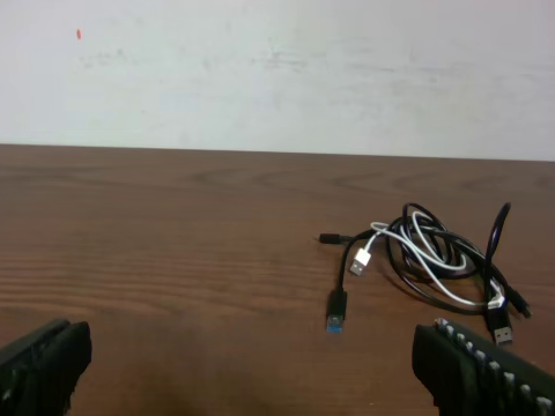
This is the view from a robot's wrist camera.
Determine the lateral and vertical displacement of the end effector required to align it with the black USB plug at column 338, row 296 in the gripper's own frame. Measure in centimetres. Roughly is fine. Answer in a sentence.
To center the black USB plug at column 338, row 296 on the tool axis, the gripper moves 8 cm to the right and 15 cm down.
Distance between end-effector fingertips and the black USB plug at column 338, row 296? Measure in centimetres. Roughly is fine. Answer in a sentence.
The black USB plug at column 338, row 296 sits 26 cm from the gripper's fingertips.
